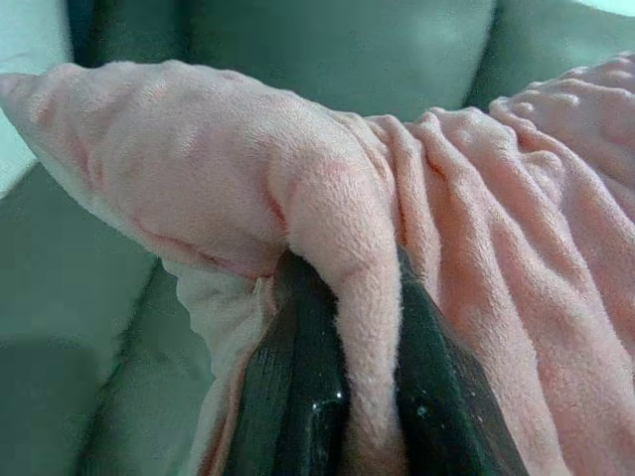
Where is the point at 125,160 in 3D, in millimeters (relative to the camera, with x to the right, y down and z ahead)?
(-50, -20, 106)

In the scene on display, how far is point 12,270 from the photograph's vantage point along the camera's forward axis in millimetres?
403

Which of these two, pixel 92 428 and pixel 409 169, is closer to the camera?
pixel 409 169

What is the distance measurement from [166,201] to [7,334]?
0.360m

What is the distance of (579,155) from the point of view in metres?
0.147

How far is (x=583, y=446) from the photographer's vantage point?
0.082 m

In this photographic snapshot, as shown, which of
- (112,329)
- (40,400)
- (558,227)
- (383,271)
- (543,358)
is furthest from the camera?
(112,329)

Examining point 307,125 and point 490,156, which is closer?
point 307,125

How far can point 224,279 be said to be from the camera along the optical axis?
0.119 metres

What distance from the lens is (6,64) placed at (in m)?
0.468

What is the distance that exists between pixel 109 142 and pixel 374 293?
87 mm

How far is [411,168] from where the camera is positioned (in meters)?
0.121

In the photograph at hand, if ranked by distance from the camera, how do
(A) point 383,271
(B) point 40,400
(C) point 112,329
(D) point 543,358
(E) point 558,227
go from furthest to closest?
1. (C) point 112,329
2. (B) point 40,400
3. (E) point 558,227
4. (D) point 543,358
5. (A) point 383,271

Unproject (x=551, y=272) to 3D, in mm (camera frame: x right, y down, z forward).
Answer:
(60, 9, 102)

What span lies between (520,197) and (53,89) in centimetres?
14.4

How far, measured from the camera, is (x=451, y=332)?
6.4 cm

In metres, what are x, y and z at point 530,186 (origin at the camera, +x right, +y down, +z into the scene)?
(0.064, -0.016, 0.121)

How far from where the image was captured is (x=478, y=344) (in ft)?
0.275

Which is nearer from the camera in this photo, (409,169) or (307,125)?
(307,125)

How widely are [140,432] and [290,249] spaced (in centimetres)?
42.6

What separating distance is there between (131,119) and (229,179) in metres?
0.041

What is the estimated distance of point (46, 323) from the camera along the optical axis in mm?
394

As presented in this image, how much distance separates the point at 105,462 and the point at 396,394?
1.412 feet
